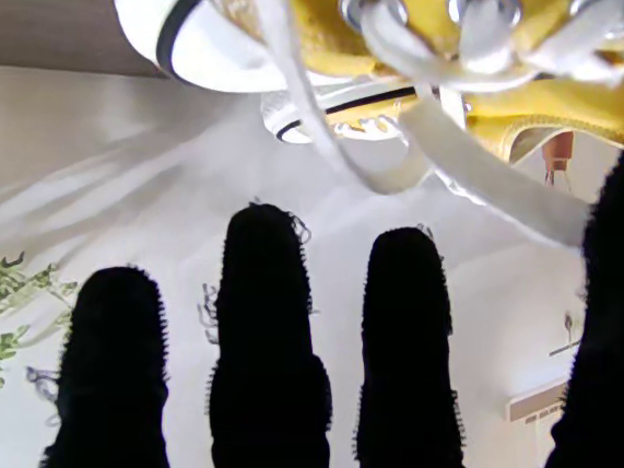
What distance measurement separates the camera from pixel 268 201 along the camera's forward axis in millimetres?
523

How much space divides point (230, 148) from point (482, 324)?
35.2cm

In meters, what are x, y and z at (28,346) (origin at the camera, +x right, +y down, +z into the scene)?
(-0.195, 0.078, 0.422)

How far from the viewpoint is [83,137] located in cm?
43.6

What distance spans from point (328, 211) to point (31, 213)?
0.250m

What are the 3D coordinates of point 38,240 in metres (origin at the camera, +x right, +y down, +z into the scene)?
(-0.188, 0.005, 0.425)

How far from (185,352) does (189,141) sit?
0.169 m

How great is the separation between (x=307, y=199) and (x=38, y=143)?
0.224 metres

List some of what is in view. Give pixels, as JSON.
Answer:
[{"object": "lace", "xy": [496, 177]}]

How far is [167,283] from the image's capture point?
0.478m

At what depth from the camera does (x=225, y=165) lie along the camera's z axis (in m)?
0.499

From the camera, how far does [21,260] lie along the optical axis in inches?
16.49

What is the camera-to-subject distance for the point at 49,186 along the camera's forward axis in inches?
16.80

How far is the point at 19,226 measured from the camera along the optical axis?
418 mm

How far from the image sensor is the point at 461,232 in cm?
65.2
